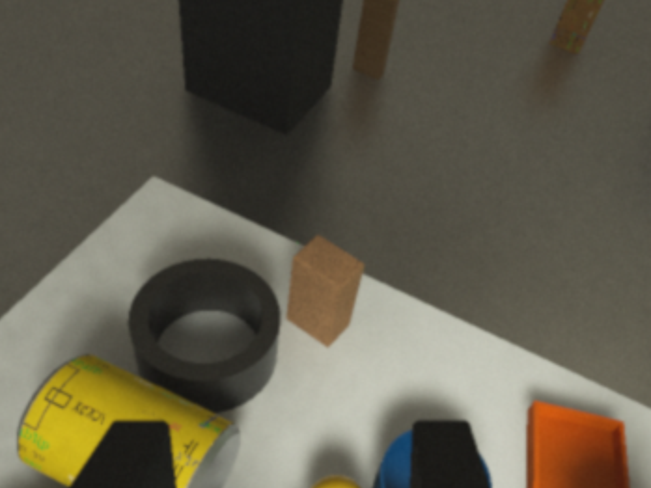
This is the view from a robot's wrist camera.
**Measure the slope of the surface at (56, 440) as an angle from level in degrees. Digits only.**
44

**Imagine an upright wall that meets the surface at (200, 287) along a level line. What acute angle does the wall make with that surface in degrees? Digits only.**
0

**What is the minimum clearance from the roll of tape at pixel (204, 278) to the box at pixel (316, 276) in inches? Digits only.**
0.6

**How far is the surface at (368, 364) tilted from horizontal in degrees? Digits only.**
0

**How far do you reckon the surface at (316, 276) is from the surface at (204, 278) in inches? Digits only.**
3.4

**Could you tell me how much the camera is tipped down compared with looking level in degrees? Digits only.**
48

